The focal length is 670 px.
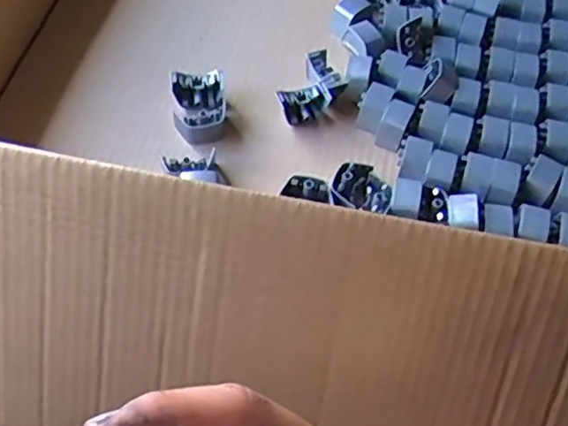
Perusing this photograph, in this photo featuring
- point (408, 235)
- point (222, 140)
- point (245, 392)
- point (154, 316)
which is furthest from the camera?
point (222, 140)

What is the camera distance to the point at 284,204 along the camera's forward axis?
35.9 centimetres

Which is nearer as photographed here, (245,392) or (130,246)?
(245,392)

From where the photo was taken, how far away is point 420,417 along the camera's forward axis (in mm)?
387

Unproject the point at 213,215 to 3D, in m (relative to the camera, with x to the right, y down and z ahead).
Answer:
(-0.038, 0.001, 0.365)

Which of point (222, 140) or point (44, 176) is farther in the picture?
point (222, 140)

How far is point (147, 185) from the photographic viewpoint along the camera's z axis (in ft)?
1.20

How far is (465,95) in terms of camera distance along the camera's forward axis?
1.647 feet

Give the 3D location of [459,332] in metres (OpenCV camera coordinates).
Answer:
(0.096, 0.066, 0.369)

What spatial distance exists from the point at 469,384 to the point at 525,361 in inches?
1.30

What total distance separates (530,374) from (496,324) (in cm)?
3.7

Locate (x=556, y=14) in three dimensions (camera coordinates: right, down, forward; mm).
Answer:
(206, -150, 509)

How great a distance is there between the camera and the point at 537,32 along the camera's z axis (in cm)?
53.5

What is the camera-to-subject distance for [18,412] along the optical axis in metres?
0.44

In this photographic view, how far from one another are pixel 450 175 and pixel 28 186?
27.2 centimetres

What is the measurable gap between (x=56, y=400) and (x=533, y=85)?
1.319ft

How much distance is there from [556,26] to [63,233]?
0.39m

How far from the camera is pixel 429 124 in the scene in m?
0.49

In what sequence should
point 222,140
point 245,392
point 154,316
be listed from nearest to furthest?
point 245,392 → point 154,316 → point 222,140

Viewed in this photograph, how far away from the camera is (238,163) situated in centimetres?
48.4

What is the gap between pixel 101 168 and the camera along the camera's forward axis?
368mm

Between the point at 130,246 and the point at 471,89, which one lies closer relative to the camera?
the point at 130,246

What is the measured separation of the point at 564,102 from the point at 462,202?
12.8cm
